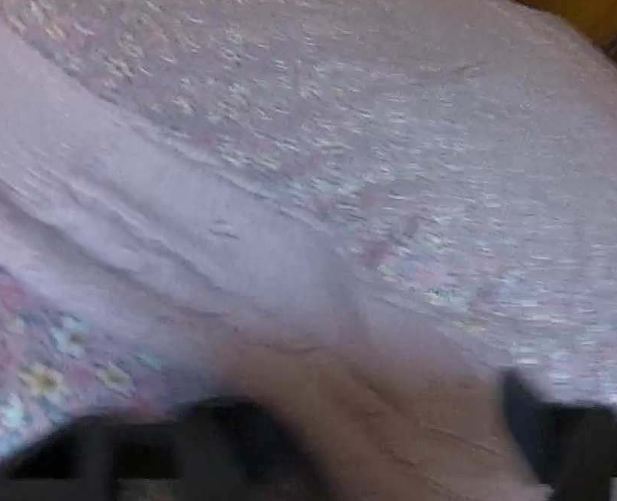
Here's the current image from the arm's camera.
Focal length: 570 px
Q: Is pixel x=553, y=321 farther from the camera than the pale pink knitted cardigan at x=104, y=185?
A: yes
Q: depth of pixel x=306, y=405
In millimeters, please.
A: approx. 159 mm
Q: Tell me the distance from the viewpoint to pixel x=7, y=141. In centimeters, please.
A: approx. 16.2 cm
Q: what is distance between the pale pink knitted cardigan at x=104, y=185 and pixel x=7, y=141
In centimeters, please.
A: approx. 3.7 cm
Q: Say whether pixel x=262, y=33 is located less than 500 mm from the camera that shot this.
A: yes
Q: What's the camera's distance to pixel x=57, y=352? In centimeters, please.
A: approx. 13.1 cm
